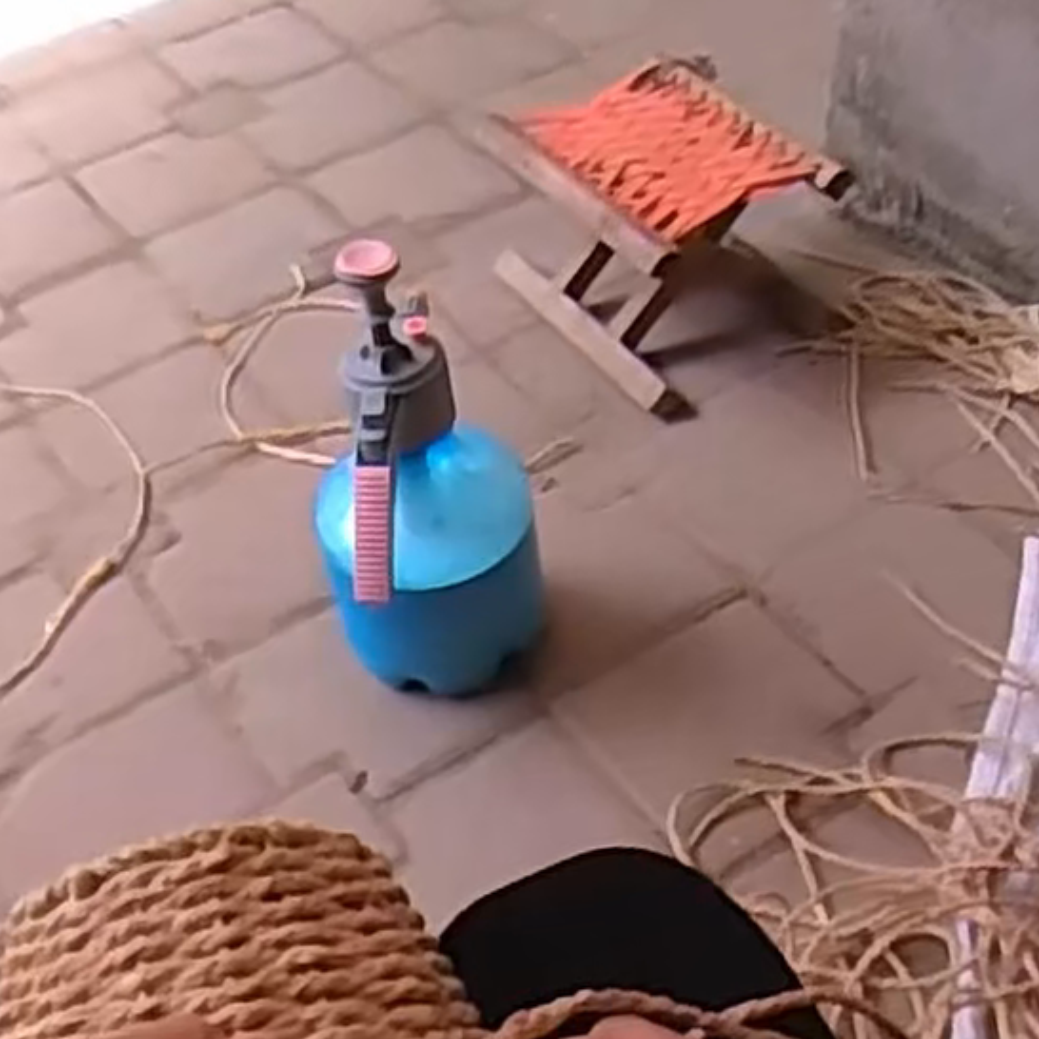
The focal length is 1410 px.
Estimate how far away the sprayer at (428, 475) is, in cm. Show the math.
Opposite edges: (385, 242), (443, 697)
Real size ≈ 31.7 cm
Apparent size = sqrt((443 - 385)^2 + (697 - 242)^2) = 459 px
Depth = focal length * real size / apparent size = 1410 * 31.7 / 459 = 97.4 cm
